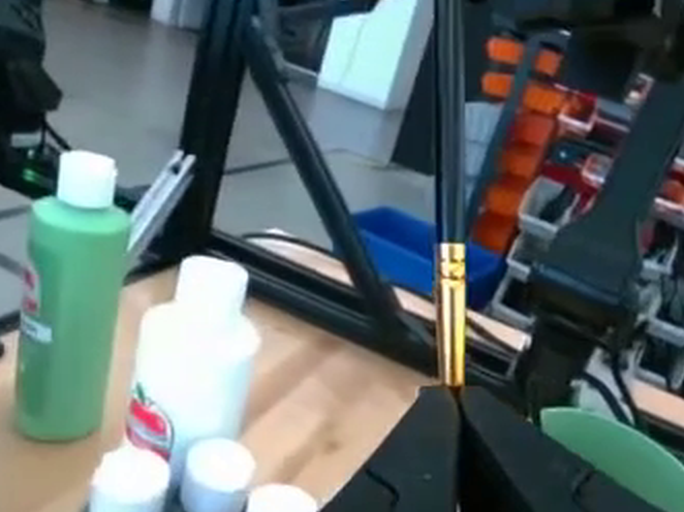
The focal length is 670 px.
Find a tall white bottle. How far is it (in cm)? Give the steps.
Pixel: (201, 339)
Edge pixels: (137, 355), (250, 378)
Size in pixels = sqrt((250 - 137)**2 + (378 - 355)**2) = 115 px
Actual size ~ 4.6 cm
Distance from the camera = focal length * actual size / size in pixels = 670 * 4.6 / 115 = 26.8 cm
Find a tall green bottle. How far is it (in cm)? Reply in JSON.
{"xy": [81, 224], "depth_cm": 33.8}
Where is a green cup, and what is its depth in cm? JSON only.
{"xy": [618, 451], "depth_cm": 32.9}
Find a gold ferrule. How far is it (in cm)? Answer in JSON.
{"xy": [449, 364], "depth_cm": 11.1}
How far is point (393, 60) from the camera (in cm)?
478.8
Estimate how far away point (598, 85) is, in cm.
30.0
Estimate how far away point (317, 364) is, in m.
0.55
